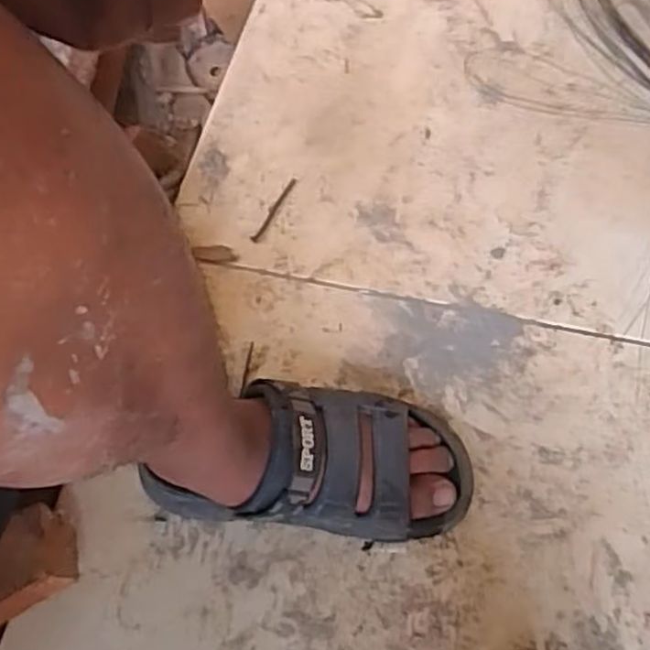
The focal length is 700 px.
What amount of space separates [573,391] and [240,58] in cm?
49.8

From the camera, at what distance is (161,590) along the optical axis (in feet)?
1.842

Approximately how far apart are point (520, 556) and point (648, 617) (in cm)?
10.4

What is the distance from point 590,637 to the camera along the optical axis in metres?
0.494

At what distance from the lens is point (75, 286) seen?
0.668ft

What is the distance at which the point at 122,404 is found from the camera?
0.896 ft

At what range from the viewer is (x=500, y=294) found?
62.2 cm

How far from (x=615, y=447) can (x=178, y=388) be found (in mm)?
385

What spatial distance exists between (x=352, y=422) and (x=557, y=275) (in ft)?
0.804

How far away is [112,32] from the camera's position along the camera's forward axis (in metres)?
0.243

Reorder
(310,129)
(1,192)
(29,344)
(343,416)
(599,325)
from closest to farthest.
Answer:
(1,192), (29,344), (343,416), (599,325), (310,129)

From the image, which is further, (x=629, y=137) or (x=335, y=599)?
(x=629, y=137)

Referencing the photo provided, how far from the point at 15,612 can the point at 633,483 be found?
49.8cm

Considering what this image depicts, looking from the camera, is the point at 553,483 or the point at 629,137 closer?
the point at 553,483

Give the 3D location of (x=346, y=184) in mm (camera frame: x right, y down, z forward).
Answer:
(23, -136, 691)

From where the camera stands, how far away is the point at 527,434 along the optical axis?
1.857ft

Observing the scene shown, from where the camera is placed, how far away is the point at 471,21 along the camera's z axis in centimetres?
75.6

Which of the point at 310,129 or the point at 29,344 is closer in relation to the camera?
the point at 29,344

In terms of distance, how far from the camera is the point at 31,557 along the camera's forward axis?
0.532 m

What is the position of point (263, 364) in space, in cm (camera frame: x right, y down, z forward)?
(-5.3, 3.7, 62.9)

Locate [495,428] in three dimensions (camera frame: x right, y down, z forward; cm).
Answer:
(14.5, 8.8, 57.3)

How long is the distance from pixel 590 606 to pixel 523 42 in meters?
0.557

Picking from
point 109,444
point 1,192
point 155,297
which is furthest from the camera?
point 109,444
